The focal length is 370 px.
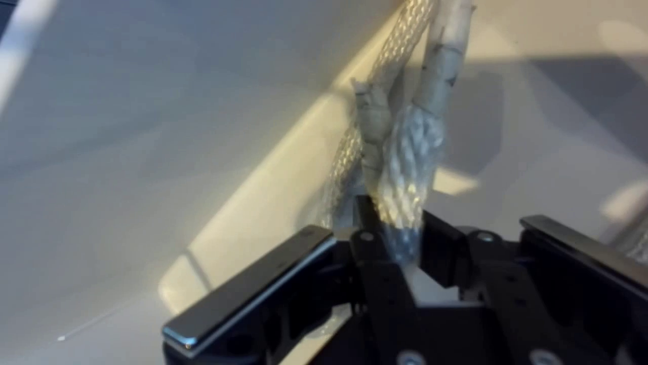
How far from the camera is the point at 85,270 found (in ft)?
0.611

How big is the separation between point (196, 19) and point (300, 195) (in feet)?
0.442

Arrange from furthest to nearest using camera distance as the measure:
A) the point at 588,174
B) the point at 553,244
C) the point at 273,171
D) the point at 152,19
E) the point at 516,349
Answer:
the point at 273,171 > the point at 588,174 > the point at 553,244 > the point at 152,19 > the point at 516,349

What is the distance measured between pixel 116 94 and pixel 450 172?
0.528ft

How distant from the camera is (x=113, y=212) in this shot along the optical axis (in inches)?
6.32

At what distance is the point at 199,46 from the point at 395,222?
0.301 feet

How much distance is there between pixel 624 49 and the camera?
175 millimetres

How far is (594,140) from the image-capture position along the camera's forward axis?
18.2 cm

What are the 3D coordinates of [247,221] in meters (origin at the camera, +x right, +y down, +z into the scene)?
(-0.049, 0.025, 0.239)

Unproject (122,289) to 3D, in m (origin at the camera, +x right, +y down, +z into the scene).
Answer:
(-0.130, 0.069, 0.240)

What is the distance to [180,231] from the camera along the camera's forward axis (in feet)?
0.755

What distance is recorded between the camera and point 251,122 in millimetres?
183

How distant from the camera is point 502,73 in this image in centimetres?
19.0

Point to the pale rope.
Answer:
(414, 147)

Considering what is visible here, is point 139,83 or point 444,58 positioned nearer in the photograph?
point 139,83

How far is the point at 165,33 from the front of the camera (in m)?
0.102

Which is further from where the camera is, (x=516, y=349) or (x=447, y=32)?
(x=447, y=32)

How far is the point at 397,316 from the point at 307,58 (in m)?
0.127
